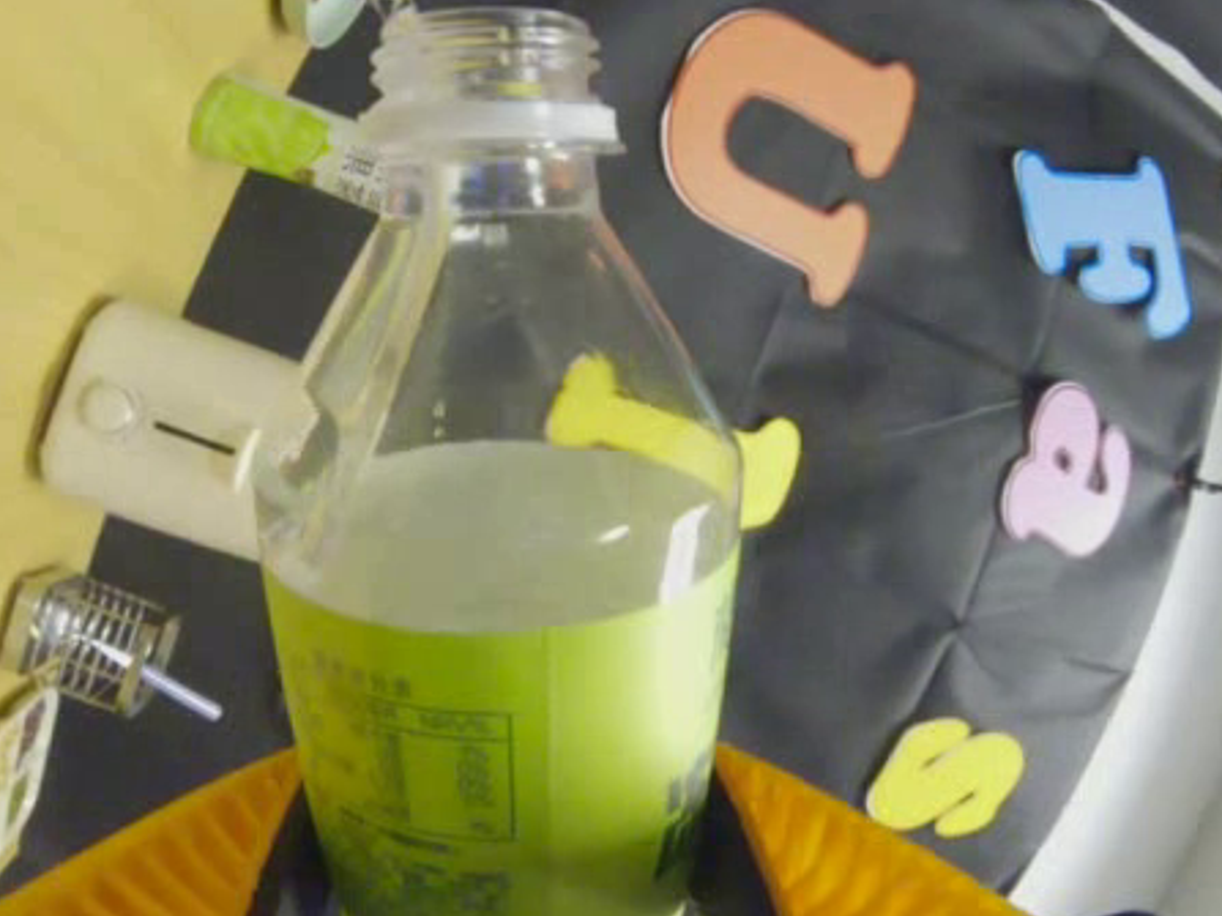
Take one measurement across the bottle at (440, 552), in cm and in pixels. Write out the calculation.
Actual span ≈ 5.4 cm
Opposite edges: (261, 552), (736, 552)
Span in pixels = 736 − 261 = 475 px
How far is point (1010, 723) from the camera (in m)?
1.01
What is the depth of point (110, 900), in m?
0.08
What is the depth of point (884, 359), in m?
0.93
